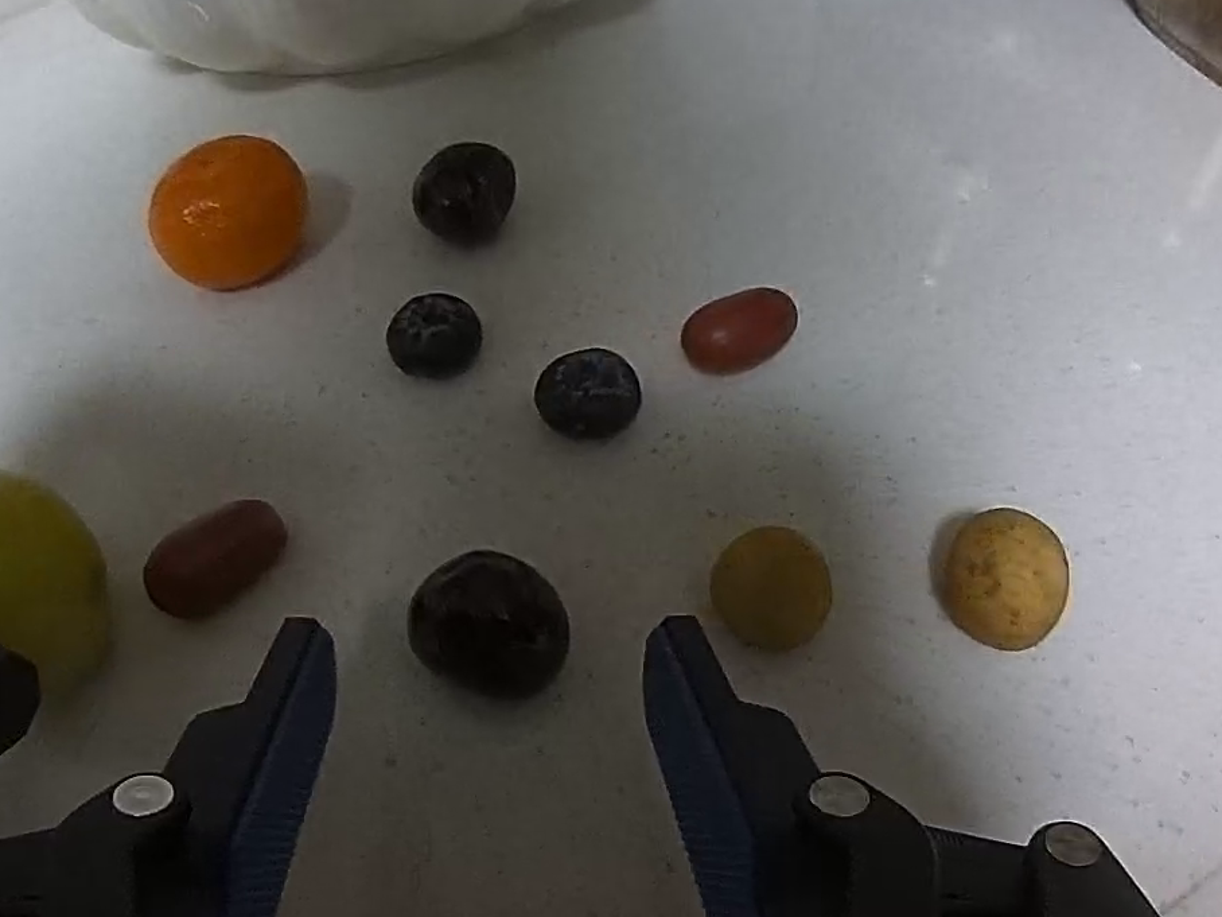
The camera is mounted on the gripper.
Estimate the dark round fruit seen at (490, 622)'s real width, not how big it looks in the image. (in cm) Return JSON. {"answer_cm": 2.8}
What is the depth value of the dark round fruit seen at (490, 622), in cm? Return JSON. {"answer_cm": 13.4}
